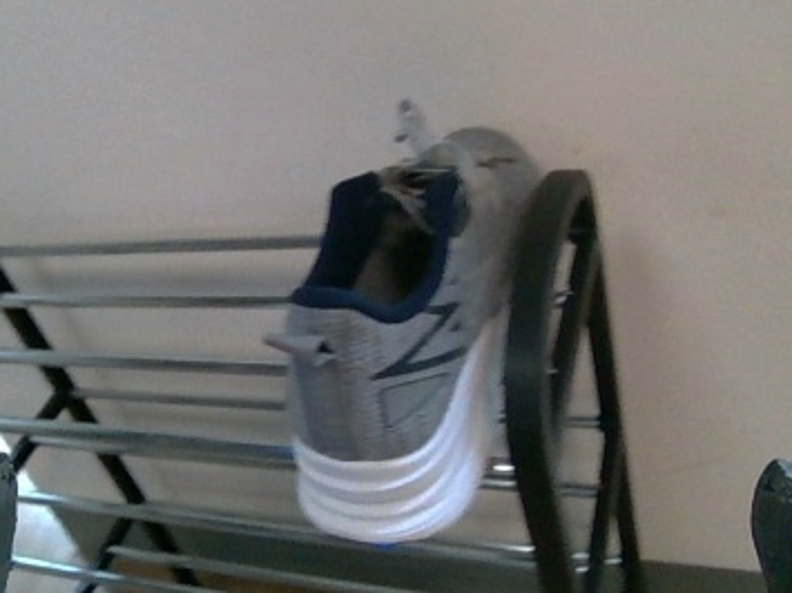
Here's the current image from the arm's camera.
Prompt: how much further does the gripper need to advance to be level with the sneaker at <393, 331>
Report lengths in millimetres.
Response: 205

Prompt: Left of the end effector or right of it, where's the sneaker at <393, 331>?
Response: right

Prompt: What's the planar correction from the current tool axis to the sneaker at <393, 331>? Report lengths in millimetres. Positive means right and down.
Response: (22, 113)

